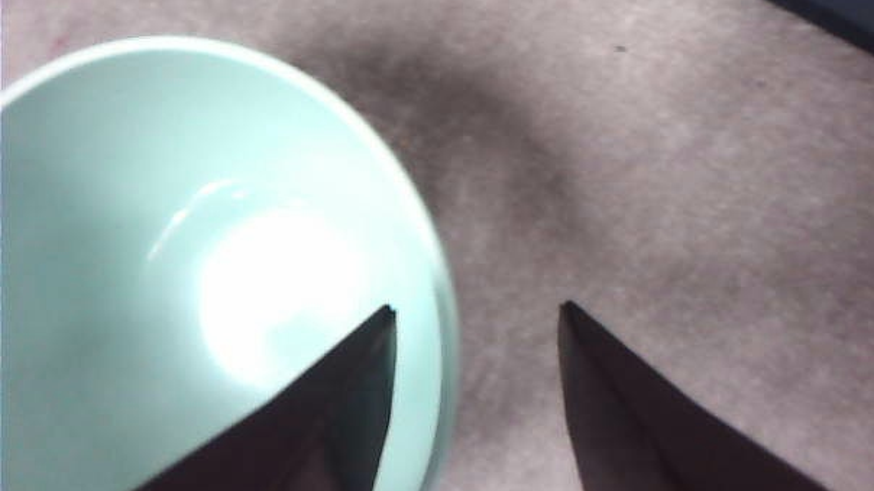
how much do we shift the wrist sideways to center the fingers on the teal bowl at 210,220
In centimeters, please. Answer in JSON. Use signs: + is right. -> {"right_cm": -7.0}
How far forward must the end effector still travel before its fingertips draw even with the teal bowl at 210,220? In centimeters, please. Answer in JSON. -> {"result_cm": 5.1}
